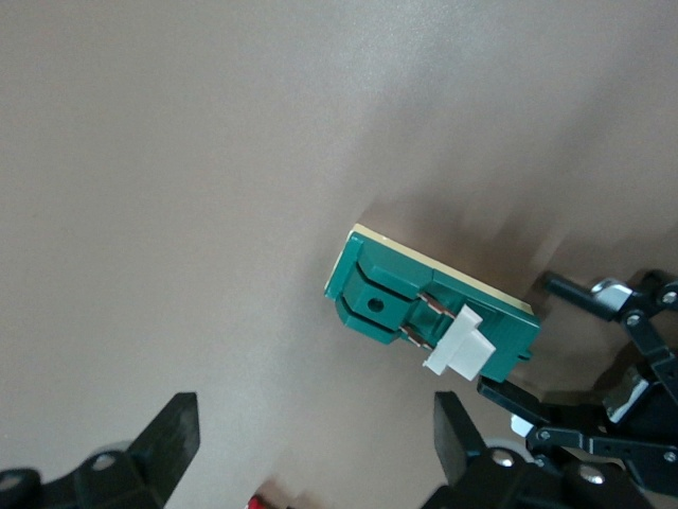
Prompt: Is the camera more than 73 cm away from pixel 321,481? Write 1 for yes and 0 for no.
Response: 0

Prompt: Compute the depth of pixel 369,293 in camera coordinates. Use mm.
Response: 215 mm

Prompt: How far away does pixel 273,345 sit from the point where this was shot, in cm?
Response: 29.3 cm

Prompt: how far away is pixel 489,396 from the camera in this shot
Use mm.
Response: 238 mm

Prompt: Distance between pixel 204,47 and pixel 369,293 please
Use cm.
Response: 16.9 cm

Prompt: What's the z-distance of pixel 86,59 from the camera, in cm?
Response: 25.1 cm

